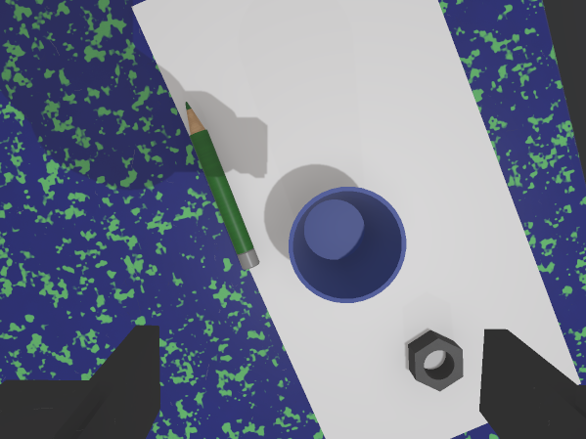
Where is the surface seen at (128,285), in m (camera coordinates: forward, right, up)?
(0.413, -0.133, -0.054)

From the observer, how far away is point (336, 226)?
16.02 inches

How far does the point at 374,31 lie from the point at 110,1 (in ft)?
0.665

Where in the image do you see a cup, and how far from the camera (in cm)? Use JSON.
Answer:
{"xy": [347, 244], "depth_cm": 40.9}

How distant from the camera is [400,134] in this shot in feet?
1.325

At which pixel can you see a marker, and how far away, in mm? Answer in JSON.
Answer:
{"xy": [221, 192], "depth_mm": 389}

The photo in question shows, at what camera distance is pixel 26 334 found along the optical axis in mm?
414

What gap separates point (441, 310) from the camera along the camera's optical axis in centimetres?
42.3

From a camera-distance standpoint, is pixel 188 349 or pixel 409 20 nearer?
pixel 409 20

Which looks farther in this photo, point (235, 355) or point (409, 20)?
point (235, 355)

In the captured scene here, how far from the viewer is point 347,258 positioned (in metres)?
0.406

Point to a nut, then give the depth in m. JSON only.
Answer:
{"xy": [443, 371], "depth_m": 0.419}

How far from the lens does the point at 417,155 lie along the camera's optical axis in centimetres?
40.6

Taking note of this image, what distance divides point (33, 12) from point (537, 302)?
46.1 cm

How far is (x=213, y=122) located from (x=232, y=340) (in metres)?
0.178

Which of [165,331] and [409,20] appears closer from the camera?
[409,20]

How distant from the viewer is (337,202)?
404 mm

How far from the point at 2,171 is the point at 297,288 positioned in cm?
25.0

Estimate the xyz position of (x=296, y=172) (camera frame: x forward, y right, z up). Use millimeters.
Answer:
(404, 3, 37)

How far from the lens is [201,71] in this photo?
0.392 metres
